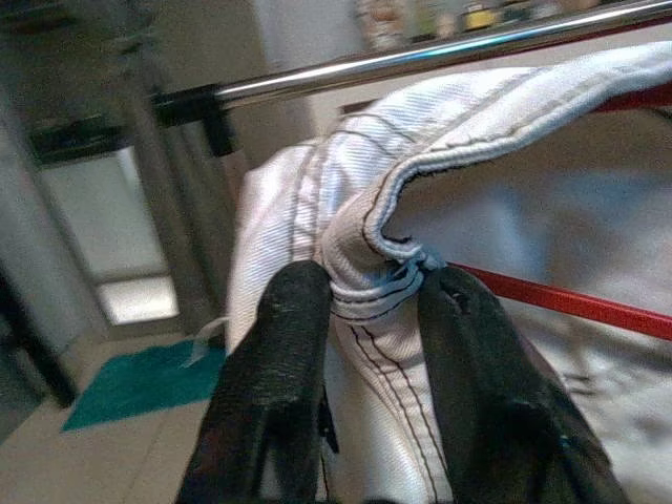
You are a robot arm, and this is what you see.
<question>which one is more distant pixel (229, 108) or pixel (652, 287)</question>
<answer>From the camera's viewpoint, the farther of pixel (229, 108) and pixel (652, 287) is pixel (229, 108).</answer>
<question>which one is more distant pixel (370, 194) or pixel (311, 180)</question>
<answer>From the camera's viewpoint, the farther of pixel (370, 194) and pixel (311, 180) is pixel (311, 180).</answer>
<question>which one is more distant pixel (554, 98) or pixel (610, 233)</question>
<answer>From the camera's viewpoint, the farther of pixel (554, 98) and pixel (610, 233) is pixel (610, 233).</answer>
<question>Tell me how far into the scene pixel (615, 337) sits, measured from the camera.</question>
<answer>Pixel (615, 337) has a depth from the camera of 3.7 in.</answer>
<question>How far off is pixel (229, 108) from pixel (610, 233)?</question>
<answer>Pixel (610, 233) and pixel (229, 108) sit about 11.9 in from each other.</answer>
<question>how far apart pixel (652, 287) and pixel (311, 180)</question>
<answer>As the crow flies, pixel (652, 287) to pixel (311, 180) is 3.3 in.</answer>
